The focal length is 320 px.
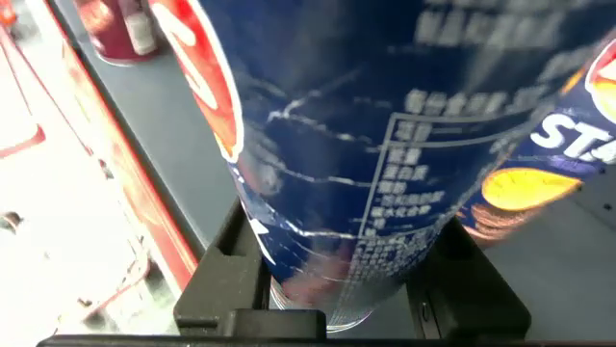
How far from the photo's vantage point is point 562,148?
153 millimetres

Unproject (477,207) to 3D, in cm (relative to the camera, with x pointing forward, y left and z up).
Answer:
(20.0, -10.9, -2.3)

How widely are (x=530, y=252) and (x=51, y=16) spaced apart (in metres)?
0.568

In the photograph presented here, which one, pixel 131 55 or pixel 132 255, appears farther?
pixel 132 255

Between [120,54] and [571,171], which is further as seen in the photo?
[120,54]

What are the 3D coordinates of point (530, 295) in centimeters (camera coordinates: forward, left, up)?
(22.9, -16.4, -9.0)

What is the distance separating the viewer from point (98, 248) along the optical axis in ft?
3.466

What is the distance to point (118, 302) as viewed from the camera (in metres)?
1.033

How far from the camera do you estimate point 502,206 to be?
19.0 cm

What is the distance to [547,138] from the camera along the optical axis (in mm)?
154

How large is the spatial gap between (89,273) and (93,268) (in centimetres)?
1.8

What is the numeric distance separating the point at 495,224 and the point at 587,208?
156mm

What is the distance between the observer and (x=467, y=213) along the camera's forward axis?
0.679 ft

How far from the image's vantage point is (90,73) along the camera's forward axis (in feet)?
1.142

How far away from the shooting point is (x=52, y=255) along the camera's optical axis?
1039 mm

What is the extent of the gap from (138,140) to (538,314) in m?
0.358

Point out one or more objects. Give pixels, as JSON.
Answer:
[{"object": "blue can", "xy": [386, 165]}]

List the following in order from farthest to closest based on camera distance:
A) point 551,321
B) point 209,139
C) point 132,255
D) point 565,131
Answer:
point 132,255 → point 209,139 → point 551,321 → point 565,131
